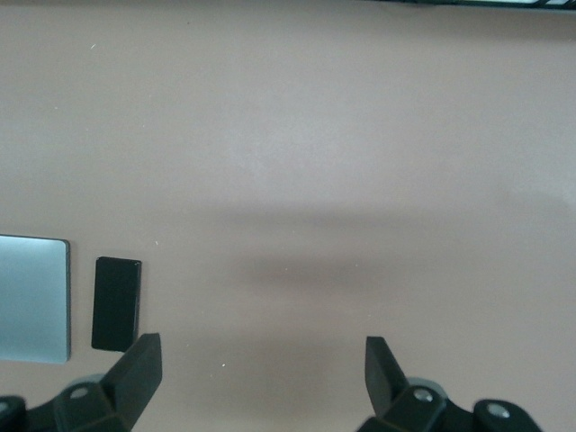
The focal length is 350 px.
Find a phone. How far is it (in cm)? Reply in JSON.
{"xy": [116, 301], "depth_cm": 56.7}
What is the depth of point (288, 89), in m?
0.530
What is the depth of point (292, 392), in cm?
58.9
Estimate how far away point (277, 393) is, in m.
0.589
